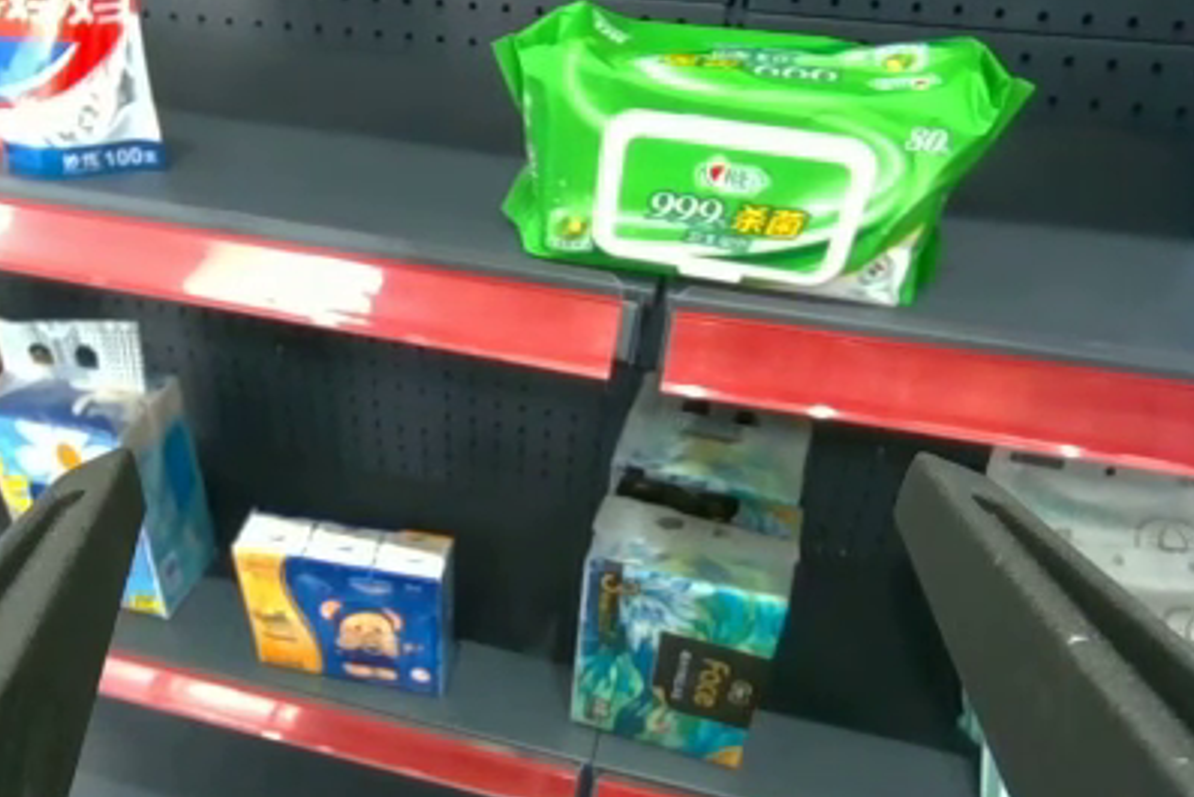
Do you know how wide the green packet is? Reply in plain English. I'd put it at 0.108 metres.
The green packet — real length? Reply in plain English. I'd put the green packet at 0.187 metres.
